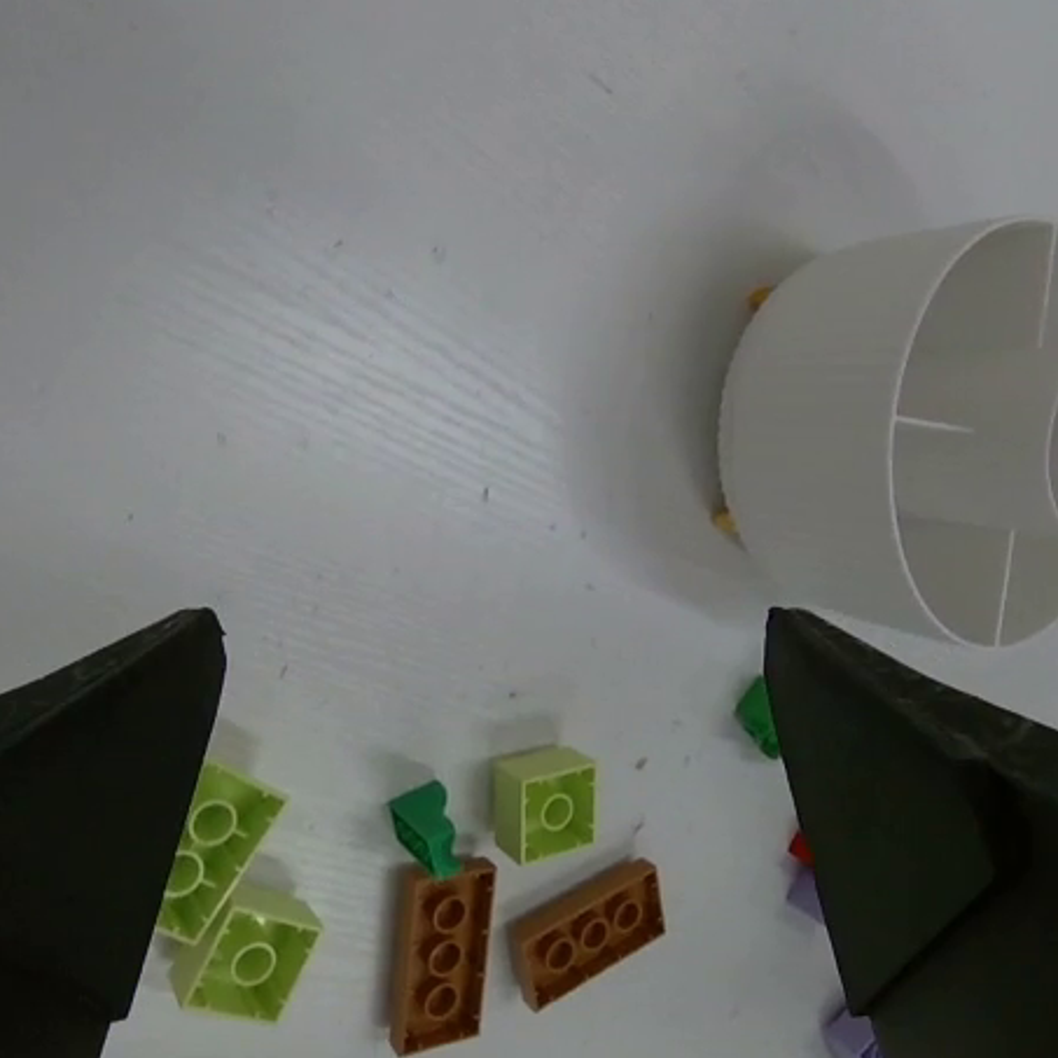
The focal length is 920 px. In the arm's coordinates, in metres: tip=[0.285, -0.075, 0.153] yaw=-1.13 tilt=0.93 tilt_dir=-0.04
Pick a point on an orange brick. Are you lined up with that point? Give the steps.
Orange brick: at (601, 923)
Going straight down, the gripper lands at: (248, 546)
Gap right in the image ≈ 0.127 m
Gap up in the image ≈ -0.155 m
Image right, in the arm's axes = (cos(yaw), sin(yaw)) = (cos(-1.13), sin(-1.13)) = (0.427, -0.904)
Image up, in the arm's axes = (-sin(yaw), cos(yaw)) = (0.904, 0.427)
Move = gap right × image right + gap up × image up = 0.127 × (0.427, -0.904) + (-0.155) × (0.904, 0.427) = (-0.086, -0.181) m
Target = tip + move = (0.285, -0.075) + (-0.086, -0.181) = (0.199, -0.256) m
Distance to move = √((-0.086)² + (-0.181)²) = 0.200 m
Lined up (within 0.02 m)? 0.200 ≥ 0.02, so no
